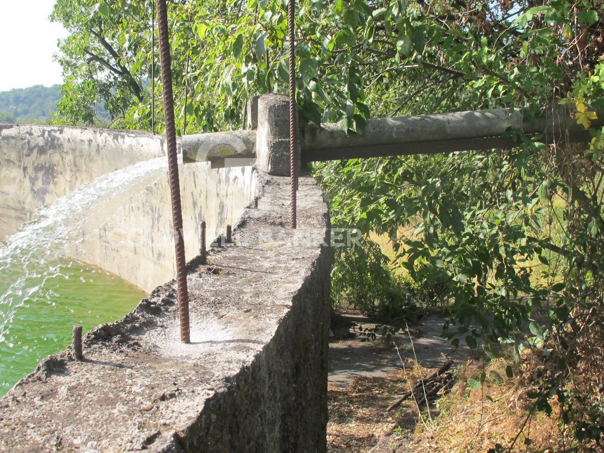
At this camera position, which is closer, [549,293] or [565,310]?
[565,310]

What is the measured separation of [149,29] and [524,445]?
5413 mm

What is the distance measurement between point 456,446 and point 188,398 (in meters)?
3.73

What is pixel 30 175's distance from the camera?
11.9 metres

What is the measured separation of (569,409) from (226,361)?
232 centimetres

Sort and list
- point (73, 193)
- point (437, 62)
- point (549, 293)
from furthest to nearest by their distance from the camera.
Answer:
1. point (73, 193)
2. point (437, 62)
3. point (549, 293)

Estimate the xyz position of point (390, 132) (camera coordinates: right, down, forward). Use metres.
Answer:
(0.49, -0.52, 4.20)

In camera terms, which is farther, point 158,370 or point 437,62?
point 437,62

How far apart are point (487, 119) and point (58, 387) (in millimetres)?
3007

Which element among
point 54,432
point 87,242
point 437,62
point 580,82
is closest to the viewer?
point 54,432

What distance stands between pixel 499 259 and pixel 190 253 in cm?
471

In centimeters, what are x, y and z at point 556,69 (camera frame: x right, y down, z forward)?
(115, -72, 350)

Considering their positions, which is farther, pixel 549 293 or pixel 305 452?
pixel 549 293

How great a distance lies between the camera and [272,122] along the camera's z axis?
13.7 ft

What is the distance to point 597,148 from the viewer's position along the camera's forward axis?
3427 mm

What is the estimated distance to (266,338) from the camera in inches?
75.7

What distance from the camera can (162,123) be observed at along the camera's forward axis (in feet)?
29.5

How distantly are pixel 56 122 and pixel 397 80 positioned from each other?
10072mm

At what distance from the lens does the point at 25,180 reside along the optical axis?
1193 centimetres

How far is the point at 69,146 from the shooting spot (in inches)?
441

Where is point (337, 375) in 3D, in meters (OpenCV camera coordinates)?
(0.33, 1.41, 7.17)

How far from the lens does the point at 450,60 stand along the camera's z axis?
13.2 ft

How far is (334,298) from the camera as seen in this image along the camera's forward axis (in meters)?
9.05
